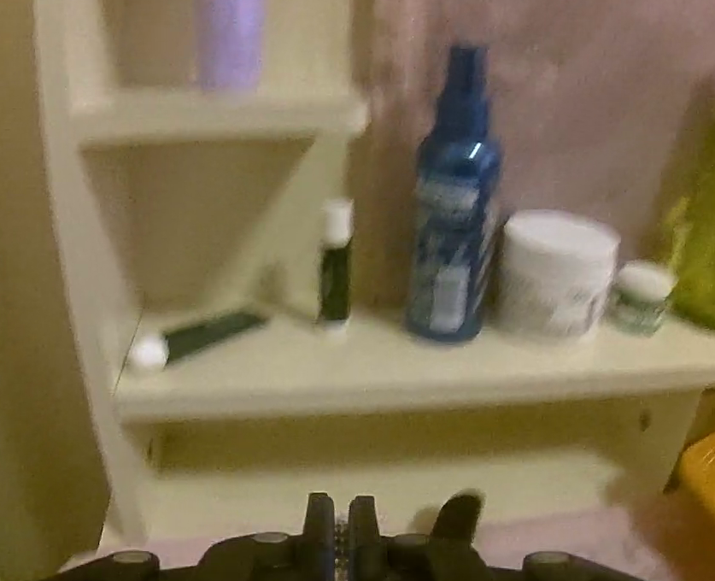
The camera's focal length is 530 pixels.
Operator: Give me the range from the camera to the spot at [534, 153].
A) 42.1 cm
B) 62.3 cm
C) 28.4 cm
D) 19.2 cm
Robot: C
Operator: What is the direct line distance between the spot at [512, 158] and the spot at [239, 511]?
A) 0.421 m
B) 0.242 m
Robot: B
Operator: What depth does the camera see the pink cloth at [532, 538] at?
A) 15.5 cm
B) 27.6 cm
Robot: B
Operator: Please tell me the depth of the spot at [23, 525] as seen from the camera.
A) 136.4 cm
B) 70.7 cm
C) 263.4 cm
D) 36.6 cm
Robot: D
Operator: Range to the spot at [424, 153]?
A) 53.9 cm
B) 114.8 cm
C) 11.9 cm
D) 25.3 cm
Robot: D
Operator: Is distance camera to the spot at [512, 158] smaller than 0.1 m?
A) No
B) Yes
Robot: A
